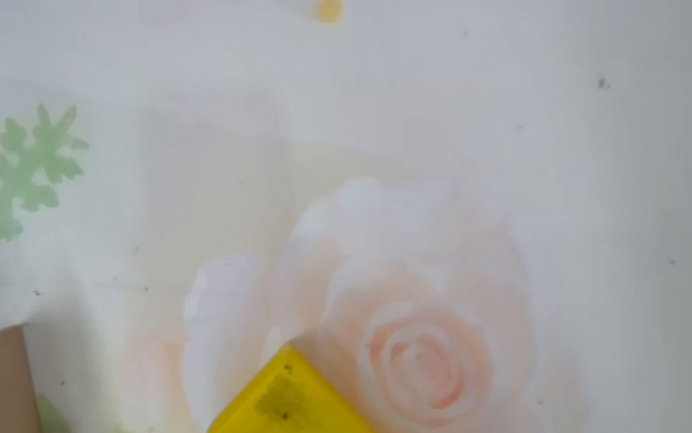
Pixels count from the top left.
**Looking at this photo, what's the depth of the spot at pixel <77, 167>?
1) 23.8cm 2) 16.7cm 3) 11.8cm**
3

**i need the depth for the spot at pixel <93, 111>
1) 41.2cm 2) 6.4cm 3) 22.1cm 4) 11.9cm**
4

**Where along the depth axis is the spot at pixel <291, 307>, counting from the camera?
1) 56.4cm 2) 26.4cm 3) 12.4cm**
3

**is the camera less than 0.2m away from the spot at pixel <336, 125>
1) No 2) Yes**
2

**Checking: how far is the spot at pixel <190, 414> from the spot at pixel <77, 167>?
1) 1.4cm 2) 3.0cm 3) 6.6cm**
3

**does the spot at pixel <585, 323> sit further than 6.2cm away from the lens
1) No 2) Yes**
2

